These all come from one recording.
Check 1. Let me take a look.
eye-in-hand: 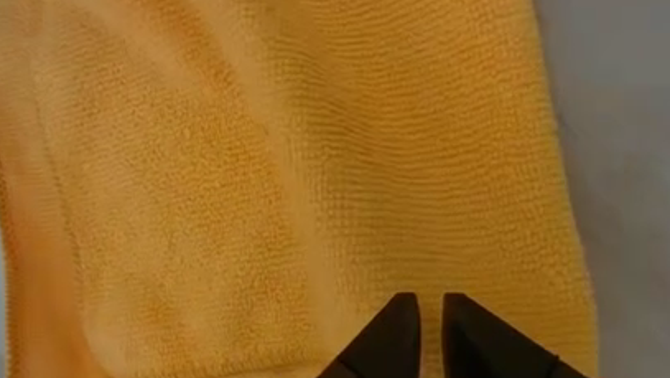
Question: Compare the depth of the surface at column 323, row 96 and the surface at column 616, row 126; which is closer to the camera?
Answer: The nearer one is the surface at column 616, row 126.

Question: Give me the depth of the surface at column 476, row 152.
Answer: Maybe 5.1 inches.

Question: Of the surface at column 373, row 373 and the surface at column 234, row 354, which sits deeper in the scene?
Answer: The surface at column 234, row 354 is farther.

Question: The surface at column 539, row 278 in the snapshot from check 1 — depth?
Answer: Somewhere near 4.9 inches.

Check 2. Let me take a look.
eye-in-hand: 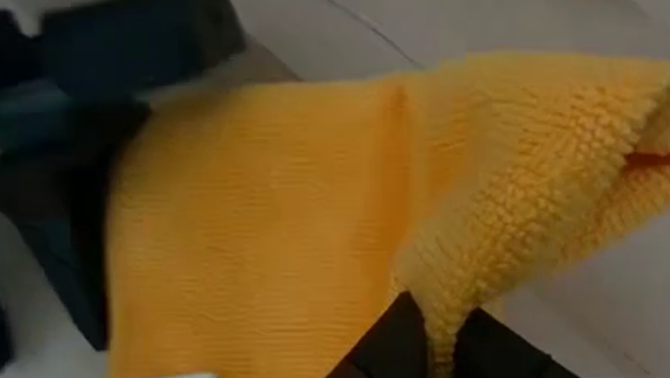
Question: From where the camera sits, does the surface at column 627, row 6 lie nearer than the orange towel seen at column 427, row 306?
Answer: nope

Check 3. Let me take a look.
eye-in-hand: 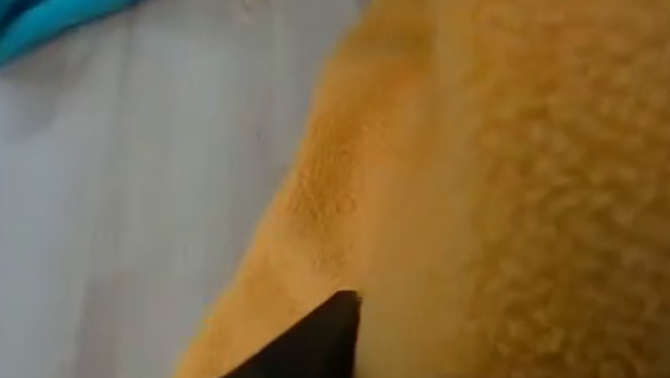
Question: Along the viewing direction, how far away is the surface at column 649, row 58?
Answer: I'd say 2.1 inches.

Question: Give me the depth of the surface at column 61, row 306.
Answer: About 8.7 inches.

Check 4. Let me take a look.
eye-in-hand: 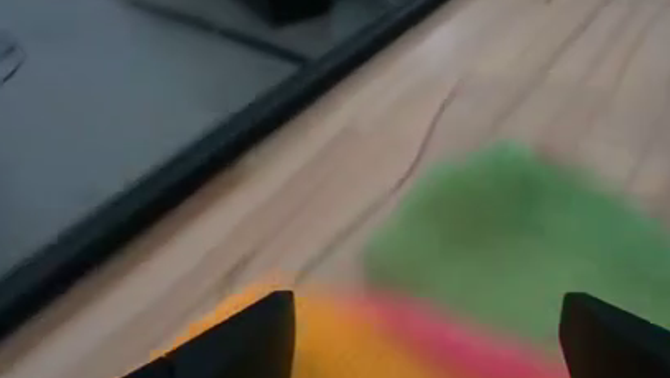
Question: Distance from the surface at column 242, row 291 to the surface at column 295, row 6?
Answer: My estimate is 88.4 inches.

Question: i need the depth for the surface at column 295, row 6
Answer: It's roughly 92.9 inches from the lens.

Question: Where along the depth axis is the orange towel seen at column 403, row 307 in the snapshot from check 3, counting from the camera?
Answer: 2.9 inches or so.

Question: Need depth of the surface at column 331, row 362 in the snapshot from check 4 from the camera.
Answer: 9.4 inches or so.

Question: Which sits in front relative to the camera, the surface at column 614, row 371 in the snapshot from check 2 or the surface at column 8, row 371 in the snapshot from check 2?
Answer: The closer one is the surface at column 614, row 371 in the snapshot from check 2.

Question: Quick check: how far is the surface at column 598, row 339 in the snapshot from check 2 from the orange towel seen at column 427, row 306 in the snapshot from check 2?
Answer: Approximately 3.3 inches.

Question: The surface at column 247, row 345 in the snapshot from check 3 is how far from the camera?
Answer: The surface at column 247, row 345 in the snapshot from check 3 sits about 6.1 inches away.

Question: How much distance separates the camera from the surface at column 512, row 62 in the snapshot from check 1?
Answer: The depth is 5.0 inches.

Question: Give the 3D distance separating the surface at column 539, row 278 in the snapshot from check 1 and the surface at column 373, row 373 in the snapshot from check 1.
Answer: I get 2.8 inches.

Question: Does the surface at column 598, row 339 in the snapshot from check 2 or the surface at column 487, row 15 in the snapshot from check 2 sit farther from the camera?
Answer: The surface at column 487, row 15 in the snapshot from check 2, I'd say.

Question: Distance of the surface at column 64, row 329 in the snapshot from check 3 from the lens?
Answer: The camera is 8.4 inches from the surface at column 64, row 329 in the snapshot from check 3.

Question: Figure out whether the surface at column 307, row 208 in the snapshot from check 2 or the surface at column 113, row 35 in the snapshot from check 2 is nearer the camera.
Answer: That's the surface at column 113, row 35 in the snapshot from check 2.

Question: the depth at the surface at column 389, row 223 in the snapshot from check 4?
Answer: Around 11.9 inches.

